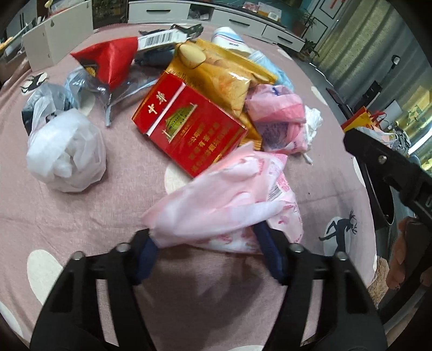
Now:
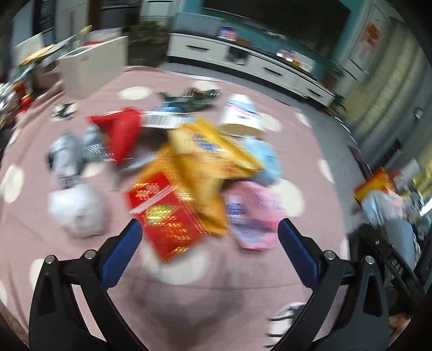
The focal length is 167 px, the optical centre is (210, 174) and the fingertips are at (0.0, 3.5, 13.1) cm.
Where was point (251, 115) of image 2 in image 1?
[240, 43]
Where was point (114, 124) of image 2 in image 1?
[105, 48]
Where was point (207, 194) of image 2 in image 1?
[236, 96]
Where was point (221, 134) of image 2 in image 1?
[226, 51]
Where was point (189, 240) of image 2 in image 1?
[227, 142]
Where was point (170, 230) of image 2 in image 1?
[200, 136]
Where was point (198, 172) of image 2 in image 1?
[220, 76]
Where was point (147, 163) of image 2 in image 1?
[147, 87]
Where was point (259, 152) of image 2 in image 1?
[269, 64]
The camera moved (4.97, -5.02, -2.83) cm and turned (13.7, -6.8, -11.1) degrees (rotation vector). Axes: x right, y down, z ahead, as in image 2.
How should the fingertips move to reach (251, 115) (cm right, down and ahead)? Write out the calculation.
Same point in image 1: (240, 43)
Lens distortion: too large to triangulate
Estimated depth: about 30.3 cm
Right of the camera: about 8.0 cm
Down from the camera: about -11.4 cm
From the fingertips = (right, down, depth) - fingertips = (8.0, -11.4, 30.3) - (0.0, 3.5, 13.1) = (8.0, -14.9, 17.2) cm
Would closing now pinch that exact spot? no
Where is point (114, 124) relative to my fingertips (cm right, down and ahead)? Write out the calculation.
Same point in image 1: (105, 48)
Lens distortion: too large to triangulate
Estimated depth: about 16.5 cm
Right of the camera: about -11.2 cm
Down from the camera: about -5.9 cm
From the fingertips = (right, down, depth) - fingertips = (-11.2, -5.9, 16.5) - (0.0, 3.5, 13.1) = (-11.2, -9.4, 3.4) cm
Would closing now pinch that exact spot? no
